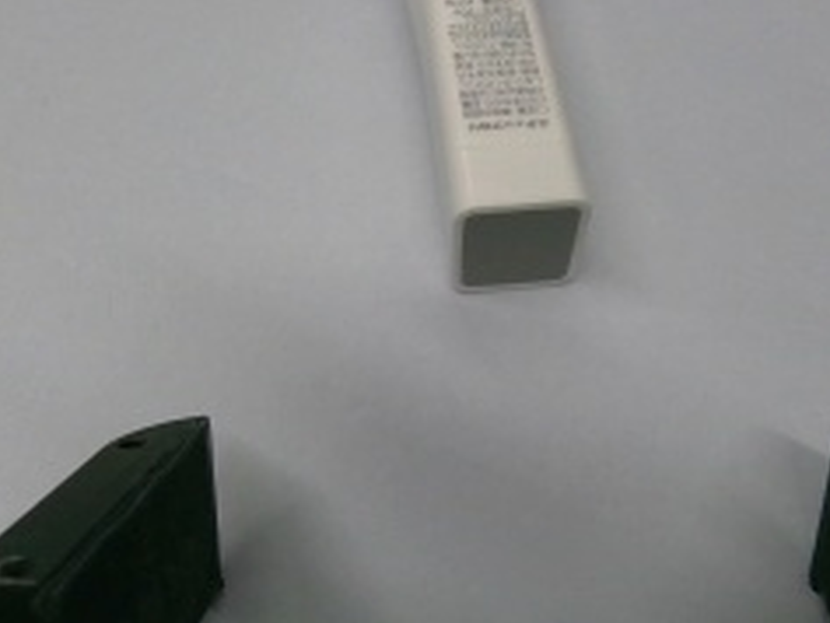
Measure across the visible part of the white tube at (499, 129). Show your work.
True size ≈ 1.8 cm
Opposite edges: (438, 140), (562, 118)
Apparent size = √((562 − 438)² + (140 − 118)²) = 126 px
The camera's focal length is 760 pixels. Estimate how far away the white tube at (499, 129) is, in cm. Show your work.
Distance = focal length × true size / apparent size = 760 × 1.8 / 126 = 10.9 cm
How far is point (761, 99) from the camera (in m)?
0.144
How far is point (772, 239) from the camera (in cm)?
12.7
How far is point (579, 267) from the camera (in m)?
0.124
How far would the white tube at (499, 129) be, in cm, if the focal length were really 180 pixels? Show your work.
Distance = focal length × true size / apparent size = 180 × 1.8 / 126 = 2.6 cm
